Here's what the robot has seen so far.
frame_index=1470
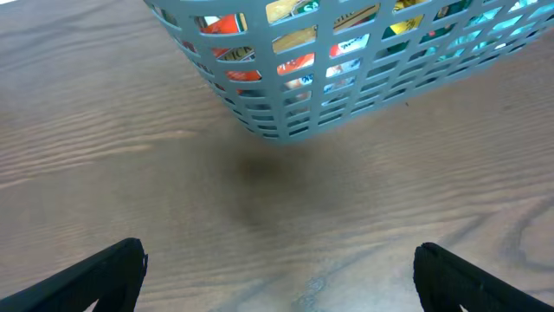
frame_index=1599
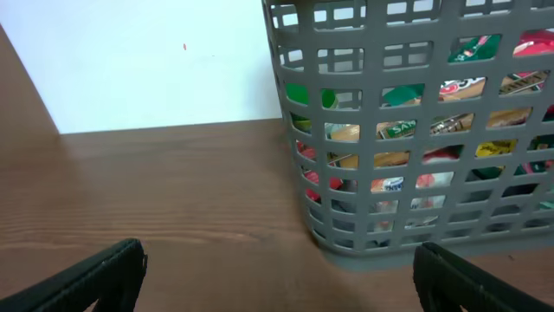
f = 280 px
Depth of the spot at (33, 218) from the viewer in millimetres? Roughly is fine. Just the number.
400
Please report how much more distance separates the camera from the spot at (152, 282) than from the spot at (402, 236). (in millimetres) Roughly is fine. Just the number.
45
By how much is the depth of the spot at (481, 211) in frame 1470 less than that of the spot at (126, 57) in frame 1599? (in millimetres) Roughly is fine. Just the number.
302
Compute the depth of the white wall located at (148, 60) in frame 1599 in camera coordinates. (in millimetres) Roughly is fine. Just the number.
598
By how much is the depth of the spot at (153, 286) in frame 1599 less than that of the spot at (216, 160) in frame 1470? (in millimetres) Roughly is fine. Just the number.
52
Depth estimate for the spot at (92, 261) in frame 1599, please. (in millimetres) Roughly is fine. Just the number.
74
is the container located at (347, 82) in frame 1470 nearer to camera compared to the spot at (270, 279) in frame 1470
Yes
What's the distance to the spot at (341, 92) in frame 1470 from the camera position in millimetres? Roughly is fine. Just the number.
234
